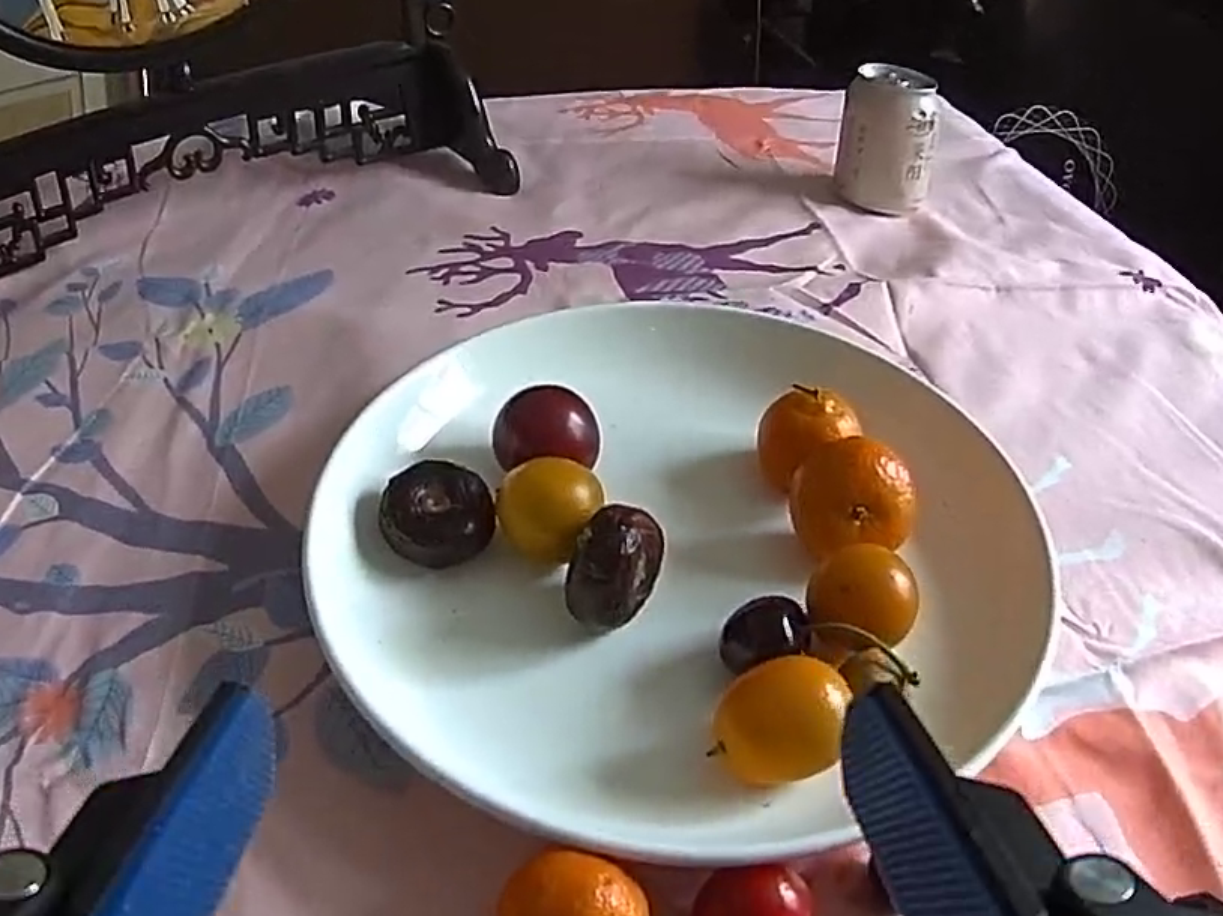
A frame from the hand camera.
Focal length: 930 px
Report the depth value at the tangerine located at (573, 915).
19.8 cm
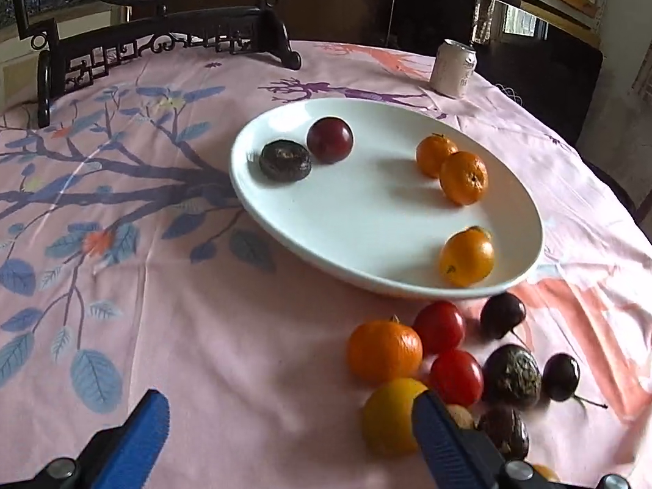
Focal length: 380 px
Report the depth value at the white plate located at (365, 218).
26.8 cm
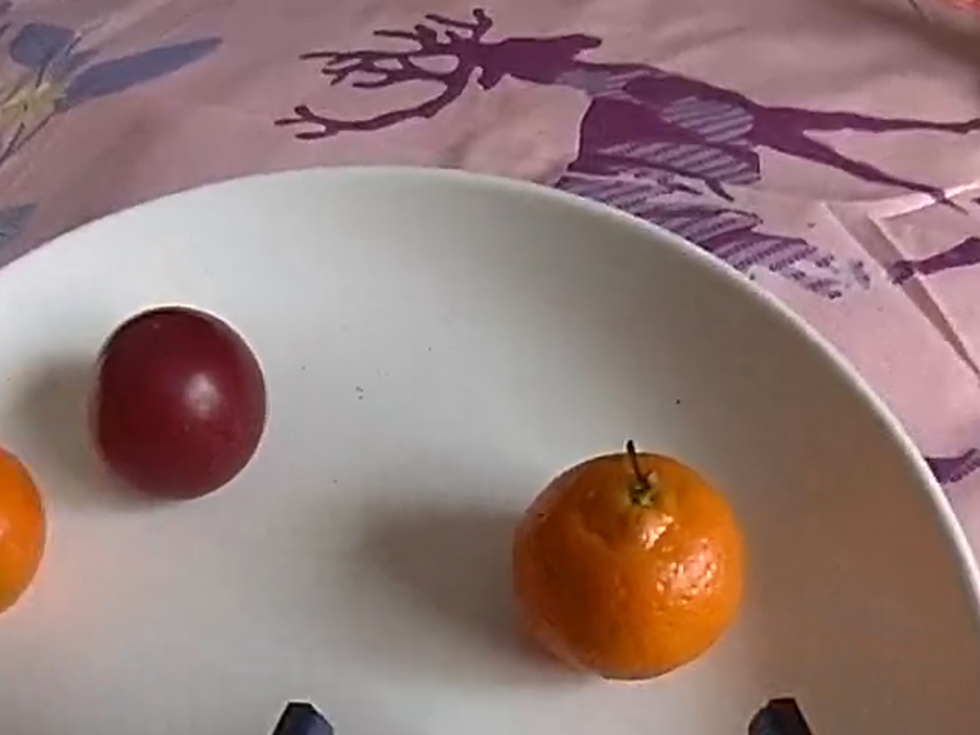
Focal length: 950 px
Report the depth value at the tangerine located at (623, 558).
15.2 cm
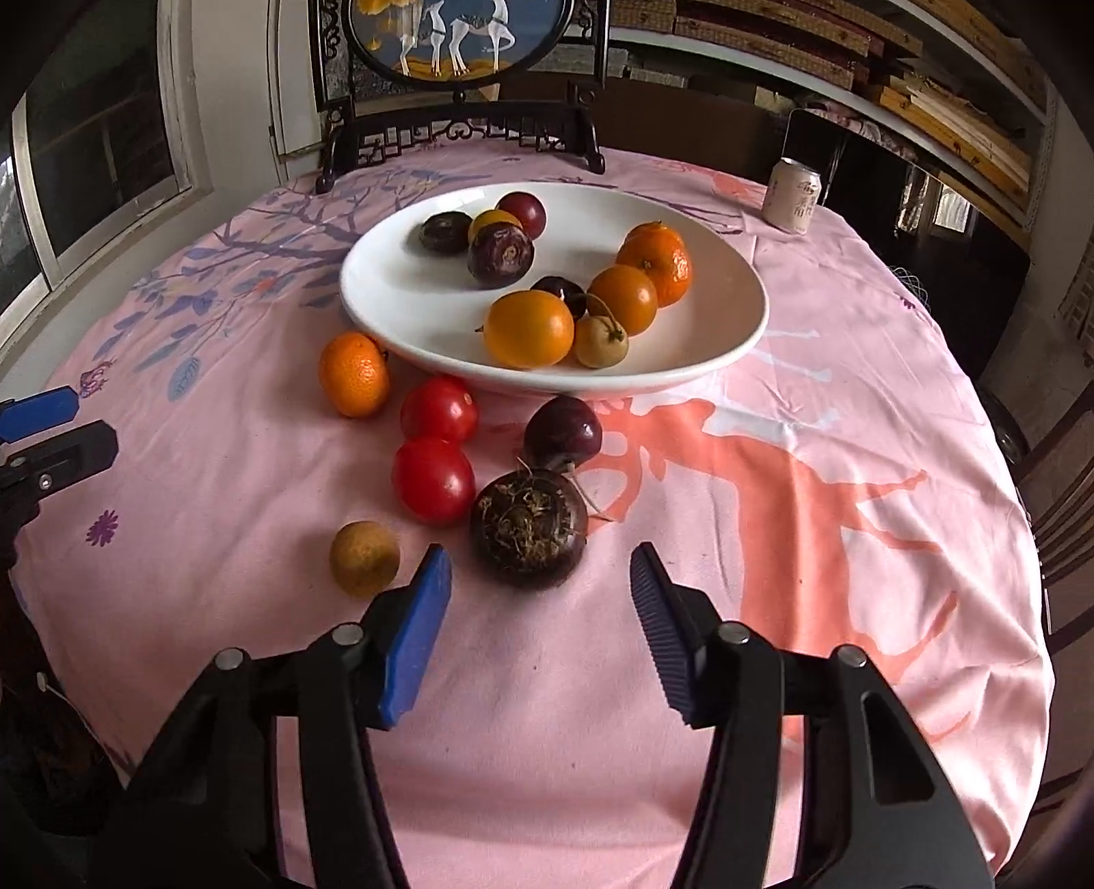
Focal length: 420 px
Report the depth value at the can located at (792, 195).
36.1 cm
